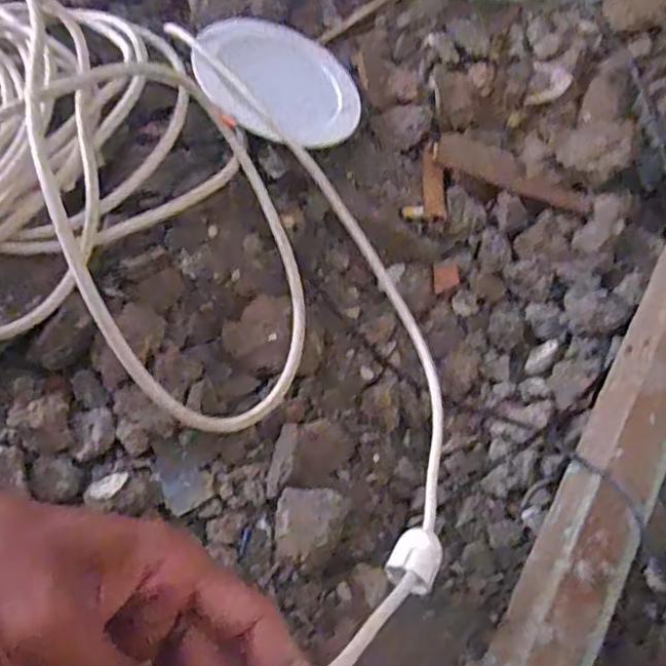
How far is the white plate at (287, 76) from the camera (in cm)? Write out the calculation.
Edges: (197, 38), (360, 119)
True size ~ 19.4 cm
Size in pixels = sqrt((360 - 197)**2 + (119 - 38)**2) = 182 px
Focal length ~ 640 px
Distance from the camera = focal length * true size / size in pixels = 640 * 19.4 / 182 = 68.2 cm
